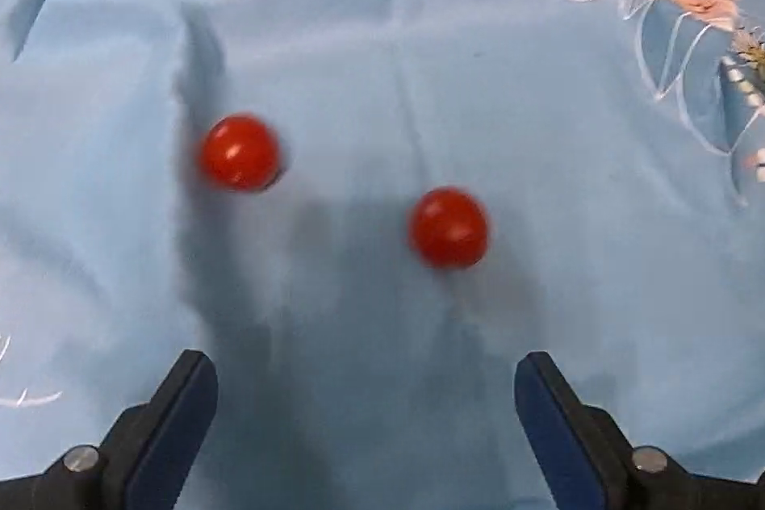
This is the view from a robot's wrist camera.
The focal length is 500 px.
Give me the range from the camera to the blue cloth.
9.8 inches
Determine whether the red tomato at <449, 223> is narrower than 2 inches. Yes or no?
Yes
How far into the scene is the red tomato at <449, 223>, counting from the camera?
6.6 inches
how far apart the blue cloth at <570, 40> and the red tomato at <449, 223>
6.2 inches
